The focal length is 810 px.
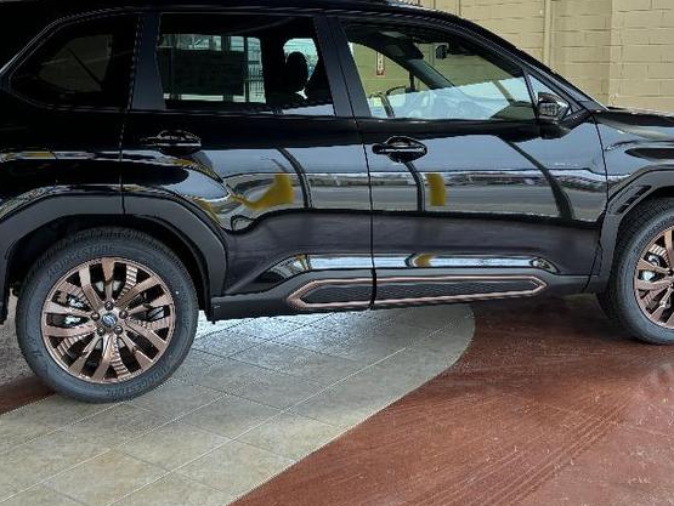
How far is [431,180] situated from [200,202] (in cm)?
100

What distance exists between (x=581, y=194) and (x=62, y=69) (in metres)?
2.34

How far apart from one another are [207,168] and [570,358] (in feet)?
6.61

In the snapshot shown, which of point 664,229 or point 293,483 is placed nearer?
point 293,483

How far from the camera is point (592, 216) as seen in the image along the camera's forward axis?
379cm

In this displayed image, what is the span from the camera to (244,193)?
10.8 ft

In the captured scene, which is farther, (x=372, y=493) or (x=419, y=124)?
(x=419, y=124)

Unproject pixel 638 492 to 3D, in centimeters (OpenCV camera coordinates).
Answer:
(101, 80, 278)

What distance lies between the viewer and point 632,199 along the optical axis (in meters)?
3.85

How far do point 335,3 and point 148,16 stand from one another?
2.72ft

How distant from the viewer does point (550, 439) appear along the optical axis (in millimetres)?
3163

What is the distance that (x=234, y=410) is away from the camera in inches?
135

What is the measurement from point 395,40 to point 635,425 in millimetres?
1922

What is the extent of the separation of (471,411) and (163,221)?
1.49 m

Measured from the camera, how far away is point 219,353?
13.5 ft

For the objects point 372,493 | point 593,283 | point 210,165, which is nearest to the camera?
point 372,493

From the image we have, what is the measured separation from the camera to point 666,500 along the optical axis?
2.73 metres

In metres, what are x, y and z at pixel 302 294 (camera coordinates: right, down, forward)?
(-0.15, 0.17, 3.48)

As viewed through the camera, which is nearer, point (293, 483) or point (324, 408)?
point (293, 483)

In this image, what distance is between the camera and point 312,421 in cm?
330

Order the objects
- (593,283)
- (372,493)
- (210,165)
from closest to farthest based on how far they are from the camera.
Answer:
(372,493)
(210,165)
(593,283)

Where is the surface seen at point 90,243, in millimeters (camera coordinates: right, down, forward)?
(-997, -40, 3271)

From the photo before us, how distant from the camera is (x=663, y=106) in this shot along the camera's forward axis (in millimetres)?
7416
